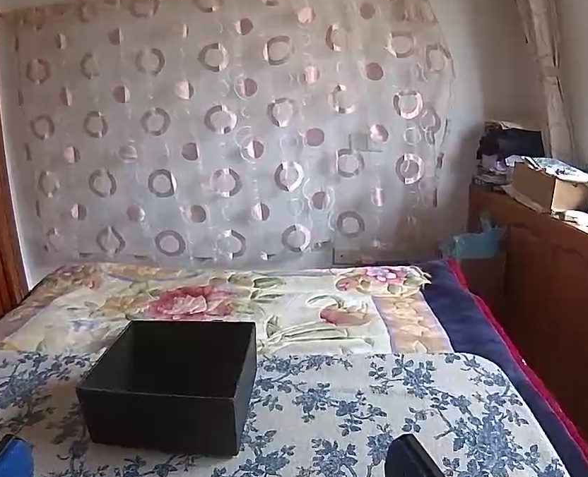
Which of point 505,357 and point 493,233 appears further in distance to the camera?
point 493,233

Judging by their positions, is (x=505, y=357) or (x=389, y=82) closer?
(x=505, y=357)

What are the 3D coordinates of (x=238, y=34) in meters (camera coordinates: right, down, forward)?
(-0.227, -1.023, 1.993)

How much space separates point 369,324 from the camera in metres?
1.156

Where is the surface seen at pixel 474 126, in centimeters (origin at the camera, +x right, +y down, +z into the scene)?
(97.2, -62.0, 213.9)

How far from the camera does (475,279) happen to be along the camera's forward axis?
1.802 meters

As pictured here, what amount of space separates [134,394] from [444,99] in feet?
7.192

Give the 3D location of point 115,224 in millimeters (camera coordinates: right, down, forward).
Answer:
(-937, -93, 2182)

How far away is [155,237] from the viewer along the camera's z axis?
2.213m

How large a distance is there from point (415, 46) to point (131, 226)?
5.766ft

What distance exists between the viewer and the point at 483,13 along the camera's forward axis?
6.519 ft

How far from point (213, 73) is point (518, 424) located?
2049mm

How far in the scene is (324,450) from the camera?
12.23 inches

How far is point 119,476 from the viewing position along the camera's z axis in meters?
0.269

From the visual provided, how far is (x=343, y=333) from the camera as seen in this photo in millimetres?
1107

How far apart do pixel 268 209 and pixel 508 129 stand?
1308mm

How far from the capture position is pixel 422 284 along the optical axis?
141.0 centimetres

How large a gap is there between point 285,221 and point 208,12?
114.9cm

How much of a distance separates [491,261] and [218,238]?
1.348 metres

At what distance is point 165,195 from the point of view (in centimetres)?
216.1

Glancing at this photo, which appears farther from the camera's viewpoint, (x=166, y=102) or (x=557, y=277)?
(x=166, y=102)

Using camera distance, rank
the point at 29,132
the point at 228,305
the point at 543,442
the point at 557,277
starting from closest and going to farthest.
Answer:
the point at 543,442
the point at 228,305
the point at 557,277
the point at 29,132

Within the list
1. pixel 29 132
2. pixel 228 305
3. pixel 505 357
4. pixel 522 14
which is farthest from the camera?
pixel 29 132
